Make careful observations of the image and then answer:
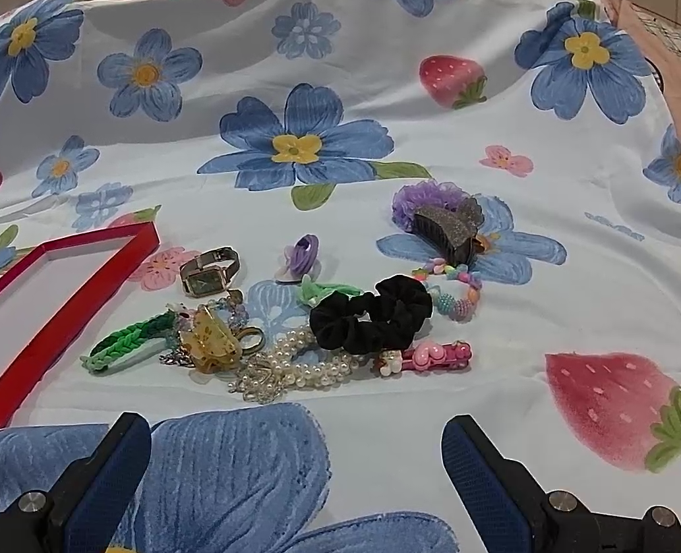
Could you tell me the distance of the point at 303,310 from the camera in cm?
30.7

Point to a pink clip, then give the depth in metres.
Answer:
(437,356), 0.241 metres

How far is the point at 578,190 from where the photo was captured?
0.490 m

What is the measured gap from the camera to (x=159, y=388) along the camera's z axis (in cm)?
24.4

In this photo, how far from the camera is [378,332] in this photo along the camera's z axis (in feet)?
0.811

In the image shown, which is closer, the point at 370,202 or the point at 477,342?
the point at 477,342

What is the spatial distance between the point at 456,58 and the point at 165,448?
67.2 cm

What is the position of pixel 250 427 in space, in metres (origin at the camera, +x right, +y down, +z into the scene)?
(-0.043, 0.074, 0.187)

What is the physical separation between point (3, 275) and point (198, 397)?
38.2 centimetres

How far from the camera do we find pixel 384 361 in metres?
0.247

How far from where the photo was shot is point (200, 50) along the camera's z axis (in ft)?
1.877

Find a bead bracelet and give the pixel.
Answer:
(453, 289)

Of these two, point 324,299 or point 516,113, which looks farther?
point 516,113

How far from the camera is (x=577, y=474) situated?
166mm

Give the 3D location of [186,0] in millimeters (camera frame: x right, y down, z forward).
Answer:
(-238, -469, 528)

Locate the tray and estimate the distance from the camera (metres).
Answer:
(74, 316), 0.295 metres

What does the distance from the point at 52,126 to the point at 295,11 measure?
0.480 m

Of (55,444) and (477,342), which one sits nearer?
(55,444)

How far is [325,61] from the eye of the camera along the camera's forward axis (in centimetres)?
60.2

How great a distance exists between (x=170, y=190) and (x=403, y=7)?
482 mm
